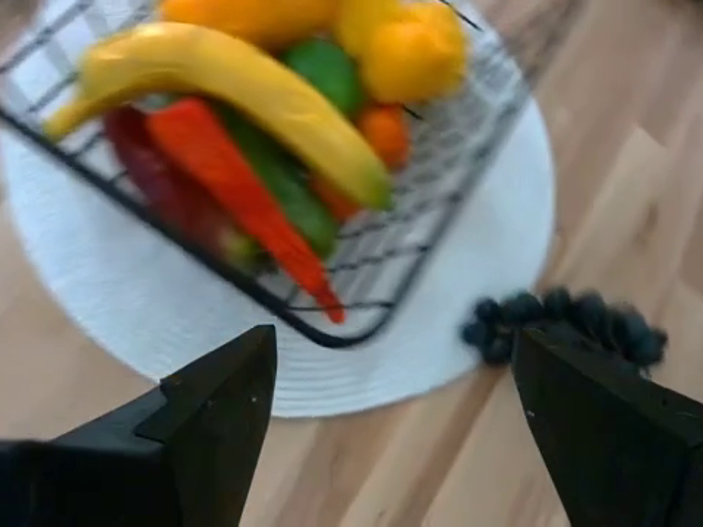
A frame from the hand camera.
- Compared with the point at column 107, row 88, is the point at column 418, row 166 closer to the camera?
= no
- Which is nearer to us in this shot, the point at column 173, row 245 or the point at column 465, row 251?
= point at column 173, row 245
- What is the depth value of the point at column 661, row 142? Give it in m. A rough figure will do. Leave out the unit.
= 0.42
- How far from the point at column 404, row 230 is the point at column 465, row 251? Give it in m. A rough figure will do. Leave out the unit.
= 0.05
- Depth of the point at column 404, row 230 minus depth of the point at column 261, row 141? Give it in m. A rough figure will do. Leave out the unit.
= 0.06
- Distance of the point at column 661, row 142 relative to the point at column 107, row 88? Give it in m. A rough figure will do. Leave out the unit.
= 0.44
